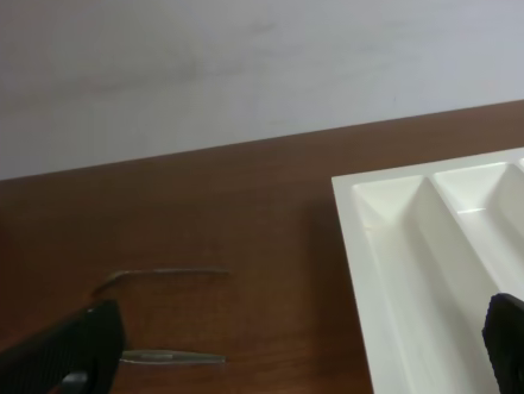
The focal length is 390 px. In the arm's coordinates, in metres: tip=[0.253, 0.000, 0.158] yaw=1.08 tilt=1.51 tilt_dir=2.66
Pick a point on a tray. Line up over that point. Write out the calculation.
Tray: pixel (496, 239)
Where the gripper would land: below the picture
Gap right in the picture ≈ 0.157 m
Gap up in the picture ≈ 0.224 m
Picture right, in the arm's axes = (cos(yaw), sin(yaw)) = (cos(1.08), sin(1.08)) = (0.471, 0.882)
Picture up, in the arm's axes = (-sin(yaw), cos(yaw)) = (-0.882, 0.471)
Move = gap right × picture right + gap up × picture up = 0.157 × (0.471, 0.882) + 0.224 × (-0.882, 0.471) = (-0.124, 0.244) m
Goal = tip + move = (0.253, 0.000) + (-0.124, 0.244) = (0.129, 0.244) m
Length of the move = √((-0.124)² + 0.244²) = 0.274 m
Lined up before the move (within 0.02 m)? 0.274 ≥ 0.02, so no
